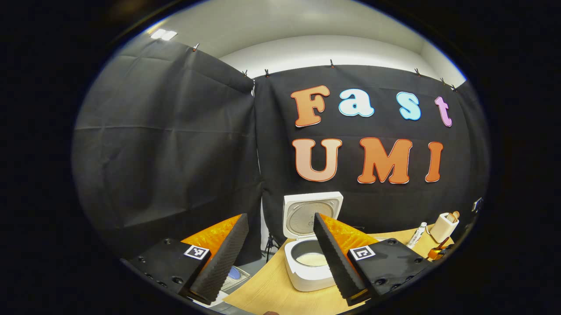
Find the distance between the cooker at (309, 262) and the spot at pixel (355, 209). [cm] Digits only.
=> 46.6
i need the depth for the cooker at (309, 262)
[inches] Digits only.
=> 17.0
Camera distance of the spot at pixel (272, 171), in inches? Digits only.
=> 38.5
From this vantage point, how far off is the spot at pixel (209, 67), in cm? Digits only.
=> 59.6
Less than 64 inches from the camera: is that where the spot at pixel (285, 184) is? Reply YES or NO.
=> YES.
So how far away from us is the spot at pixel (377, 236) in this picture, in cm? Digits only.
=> 57.6
